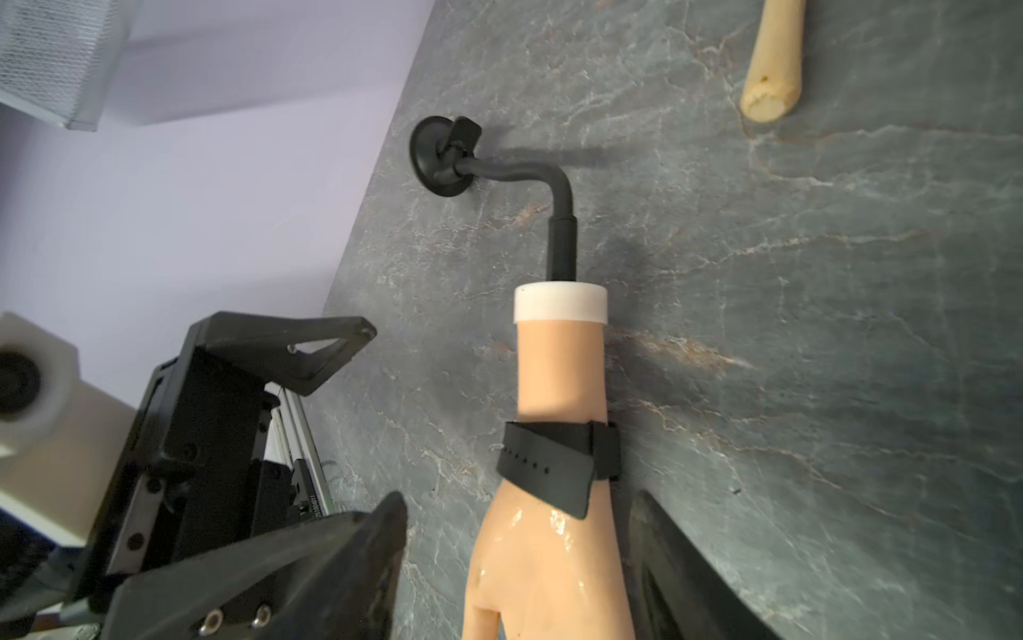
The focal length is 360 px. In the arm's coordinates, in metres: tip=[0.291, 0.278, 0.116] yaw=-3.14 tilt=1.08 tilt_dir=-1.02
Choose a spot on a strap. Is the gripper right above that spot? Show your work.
Strap: pixel (555, 456)
Where the gripper would land: (599, 506)
Gap right in the image ~ -0.016 m
Gap up in the image ~ 0.015 m
Image right, in the arm's axes = (cos(yaw), sin(yaw)) = (cos(-3.14), sin(-3.14)) = (-1.000, -0.002)
Image up, in the arm's axes = (-sin(yaw), cos(yaw)) = (0.002, -1.000)
Move = gap right * image right + gap up * image up = -0.016 * (-1.000, -0.002) + 0.015 * (0.002, -1.000) = (0.016, -0.015) m
Target = tip + move = (0.291, 0.278) + (0.016, -0.015) = (0.307, 0.263) m
Distance to move = sqrt(0.016**2 + (-0.015)**2) = 0.022 m
Lined up (within 0.02 m)? 0.022 >= 0.02, so no
